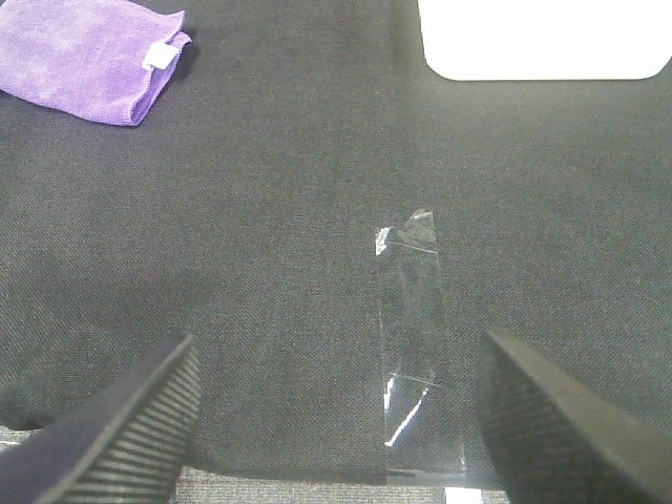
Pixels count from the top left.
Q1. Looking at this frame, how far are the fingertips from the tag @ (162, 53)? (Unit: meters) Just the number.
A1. 0.43

